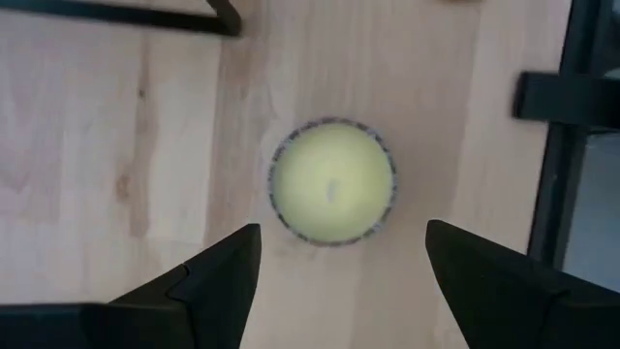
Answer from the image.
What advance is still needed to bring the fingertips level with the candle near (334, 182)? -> ~4.0 cm.
